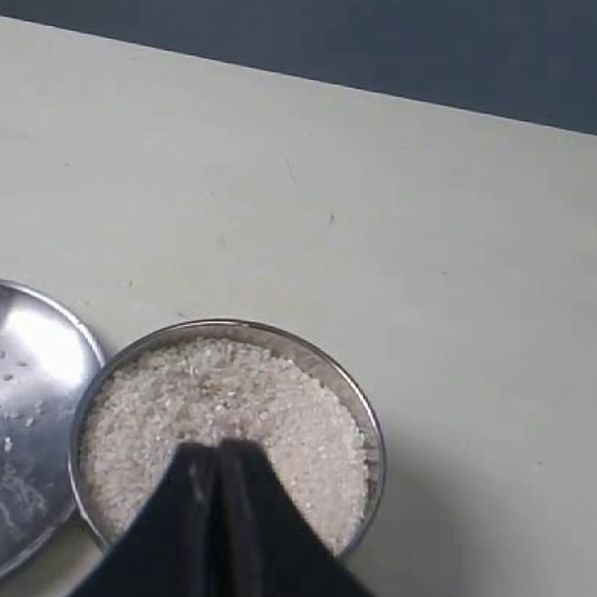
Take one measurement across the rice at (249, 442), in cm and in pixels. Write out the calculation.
Physical size ≈ 12.6 cm
Endpoints: (84, 431), (363, 451)
Apparent size = √((363 − 84)² + (451 − 431)²) = 280 px
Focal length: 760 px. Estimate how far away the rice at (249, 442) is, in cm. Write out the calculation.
Distance = focal length × physical size / apparent size = 760 × 12.6 / 280 = 34.2 cm
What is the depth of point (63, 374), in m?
0.42
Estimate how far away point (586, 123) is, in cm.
89.4
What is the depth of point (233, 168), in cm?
57.5
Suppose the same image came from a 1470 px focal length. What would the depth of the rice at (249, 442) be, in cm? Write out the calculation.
Distance = focal length × physical size / apparent size = 1470 × 12.6 / 280 = 66.2 cm
